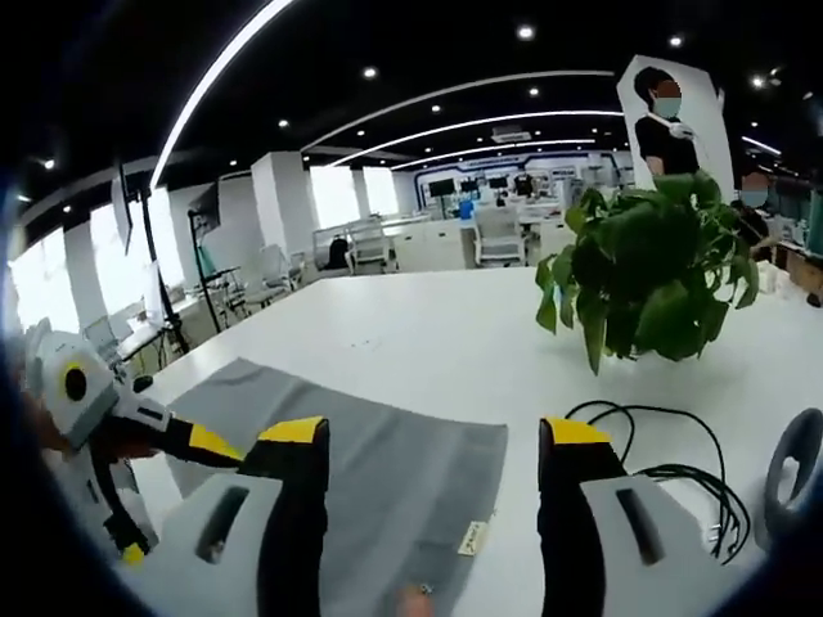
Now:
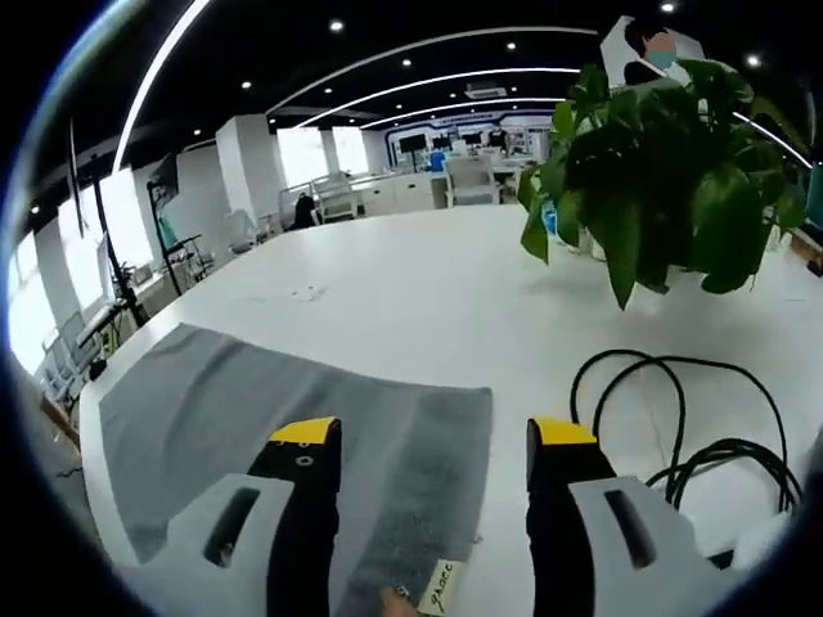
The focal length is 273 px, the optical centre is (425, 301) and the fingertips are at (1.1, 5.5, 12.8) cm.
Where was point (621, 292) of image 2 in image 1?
[594, 365]
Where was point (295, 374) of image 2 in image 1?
[365, 412]
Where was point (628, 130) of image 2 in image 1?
[606, 256]
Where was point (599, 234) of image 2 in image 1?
[584, 324]
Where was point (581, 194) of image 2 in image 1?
[578, 289]
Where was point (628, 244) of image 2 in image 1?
[600, 333]
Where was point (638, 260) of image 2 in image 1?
[604, 345]
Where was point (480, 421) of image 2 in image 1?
[497, 448]
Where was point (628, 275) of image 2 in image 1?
[597, 354]
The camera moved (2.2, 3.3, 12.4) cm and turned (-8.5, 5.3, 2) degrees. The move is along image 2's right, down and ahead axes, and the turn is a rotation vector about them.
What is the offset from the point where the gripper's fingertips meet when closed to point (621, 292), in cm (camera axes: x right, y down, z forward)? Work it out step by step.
In image 1: (594, 365)
Lens distortion: large, but it has little effect on this depth
Without the rotation = (594, 365) rotated by (8.5, -5.3, -2) degrees = (559, 316)
Shift in x = 559 - 621 = -62 px
Pixels from centre = 559 - 425 = 134 px
Depth = (focal length * move right - pixels from centre * move ahead) / shift = (273 * 2.2 - 134 * 12.4) / (-62) = (600.6 - 1661.6) / (-62) = -1061 / (-62) = 17.1 cm
Right of the camera: about 15.2 cm
Down from the camera: about -0.7 cm
Offset = (right, down, depth) - fingertips = (15.2, -0.7, 17.1) - (1.1, 5.5, 12.8) = (14.1, -6.2, 4.3) cm
Would closing now pinch that exact spot? no
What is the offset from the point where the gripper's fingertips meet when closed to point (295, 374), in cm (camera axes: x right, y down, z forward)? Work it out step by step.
In image 1: (365, 412)
Lens distortion: too large to triangulate
Estimated depth: about 27.3 cm
Right of the camera: about -14.7 cm
Down from the camera: about 8.2 cm
Offset = (right, down, depth) - fingertips = (-14.7, 8.2, 27.3) - (1.1, 5.5, 12.8) = (-15.8, 2.7, 14.5) cm
Would closing now pinch that exact spot? no
